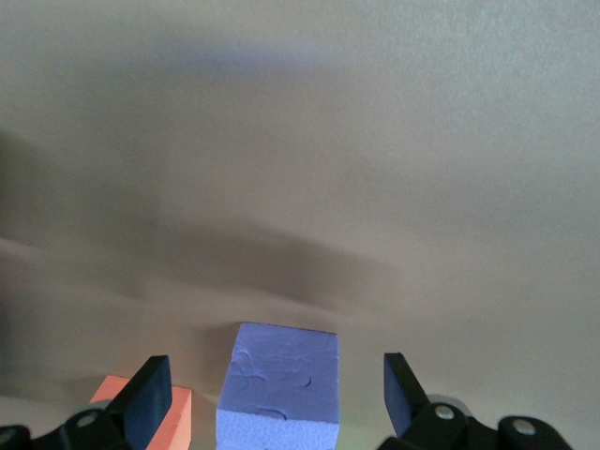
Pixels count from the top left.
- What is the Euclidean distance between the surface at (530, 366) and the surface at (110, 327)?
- about 26.0 cm
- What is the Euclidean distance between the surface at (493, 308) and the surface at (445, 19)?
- about 14.9 cm
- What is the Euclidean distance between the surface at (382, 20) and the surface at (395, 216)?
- about 8.6 cm
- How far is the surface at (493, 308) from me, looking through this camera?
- about 20.0 cm
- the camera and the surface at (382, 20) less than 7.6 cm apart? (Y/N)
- N
